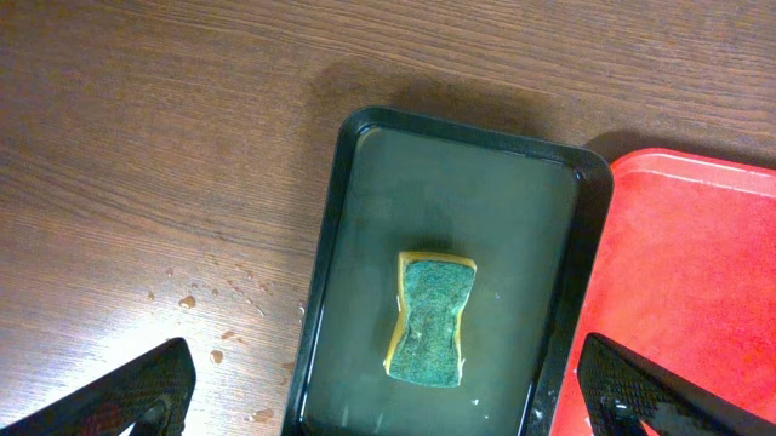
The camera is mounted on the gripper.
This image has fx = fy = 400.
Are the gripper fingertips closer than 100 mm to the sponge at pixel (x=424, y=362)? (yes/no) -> No.
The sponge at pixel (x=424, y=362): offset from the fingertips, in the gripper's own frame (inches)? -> 1.0 to the right; 5.9 down; 5.6 forward
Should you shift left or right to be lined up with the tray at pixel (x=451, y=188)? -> right
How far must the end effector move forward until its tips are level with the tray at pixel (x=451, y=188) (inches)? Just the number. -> 8.4
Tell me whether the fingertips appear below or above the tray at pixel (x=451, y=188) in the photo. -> Below.
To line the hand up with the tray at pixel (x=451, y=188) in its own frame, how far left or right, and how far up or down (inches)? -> 1.9 to the right; 1.6 down
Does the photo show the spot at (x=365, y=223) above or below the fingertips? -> Above.
